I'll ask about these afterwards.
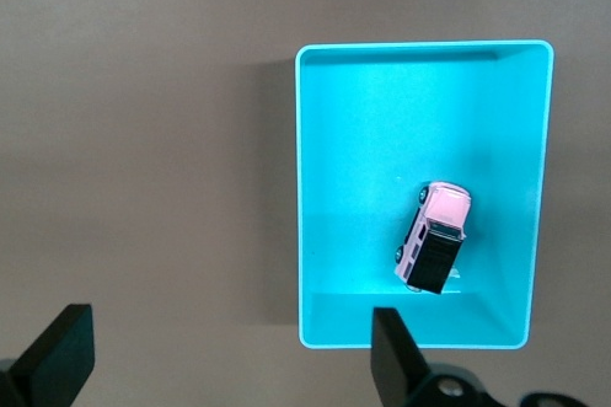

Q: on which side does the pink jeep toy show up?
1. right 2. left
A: 1
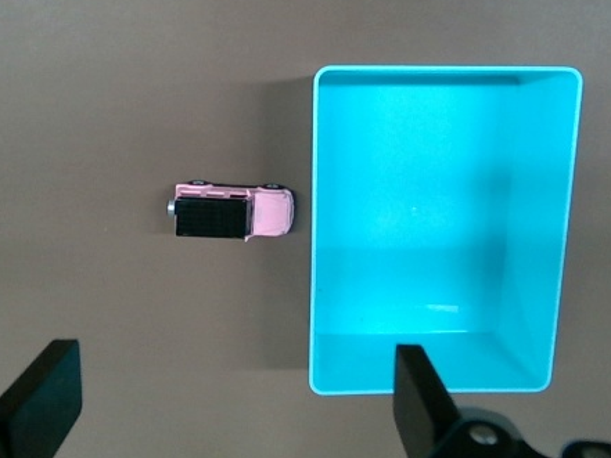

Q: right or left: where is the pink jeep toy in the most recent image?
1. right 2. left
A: 2
